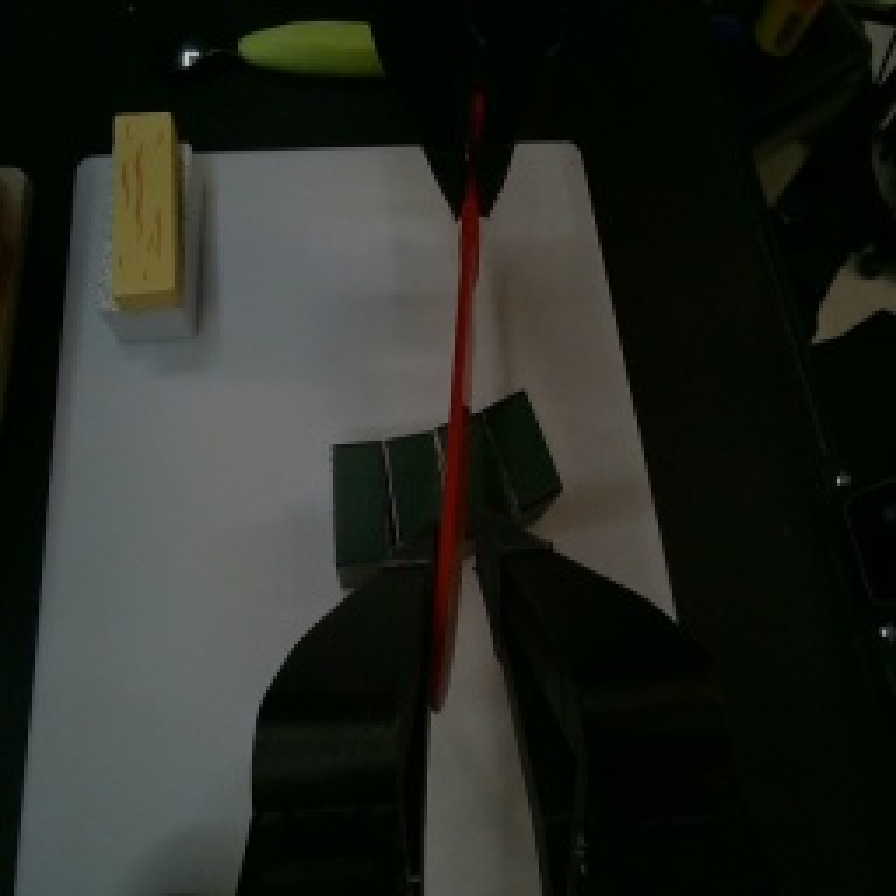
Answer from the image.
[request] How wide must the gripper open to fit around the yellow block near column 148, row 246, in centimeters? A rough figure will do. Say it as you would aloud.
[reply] three centimetres
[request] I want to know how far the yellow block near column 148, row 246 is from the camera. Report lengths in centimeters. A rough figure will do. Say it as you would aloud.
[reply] twenty-six centimetres
